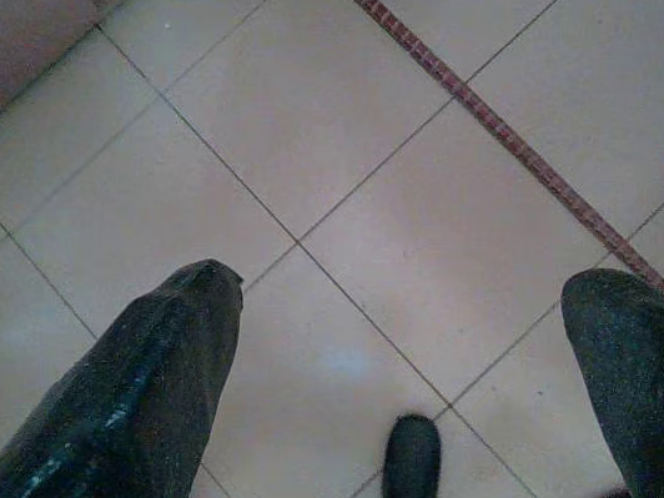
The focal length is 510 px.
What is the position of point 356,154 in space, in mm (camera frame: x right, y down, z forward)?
(33, -129, 689)

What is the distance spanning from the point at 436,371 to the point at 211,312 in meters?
0.60

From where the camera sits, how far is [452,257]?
25.72 inches

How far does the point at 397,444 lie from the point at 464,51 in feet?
1.71

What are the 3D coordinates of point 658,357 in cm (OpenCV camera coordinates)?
(4.5, 1.5, 6.8)

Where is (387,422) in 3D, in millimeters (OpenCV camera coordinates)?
(71, 222, 642)

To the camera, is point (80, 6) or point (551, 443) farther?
point (80, 6)

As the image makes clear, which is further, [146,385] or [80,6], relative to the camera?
[80,6]

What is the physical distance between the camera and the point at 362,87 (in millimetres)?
695

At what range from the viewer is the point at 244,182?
27.85 inches

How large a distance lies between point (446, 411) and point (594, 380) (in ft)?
1.92

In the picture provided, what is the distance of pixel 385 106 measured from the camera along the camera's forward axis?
0.69 metres

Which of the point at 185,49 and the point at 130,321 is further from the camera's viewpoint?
the point at 185,49

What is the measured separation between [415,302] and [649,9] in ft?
1.64

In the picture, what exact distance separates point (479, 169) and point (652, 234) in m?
0.23

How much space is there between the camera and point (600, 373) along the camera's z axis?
0.09 metres

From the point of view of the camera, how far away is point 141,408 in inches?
2.42

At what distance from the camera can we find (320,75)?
705 millimetres

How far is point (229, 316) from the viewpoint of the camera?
96 millimetres

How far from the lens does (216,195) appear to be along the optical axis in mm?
711

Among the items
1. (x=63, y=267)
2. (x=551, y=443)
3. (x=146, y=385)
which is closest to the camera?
(x=146, y=385)

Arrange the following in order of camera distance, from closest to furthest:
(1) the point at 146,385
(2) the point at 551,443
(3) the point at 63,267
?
(1) the point at 146,385
(2) the point at 551,443
(3) the point at 63,267

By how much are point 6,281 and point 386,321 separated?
21.30 inches
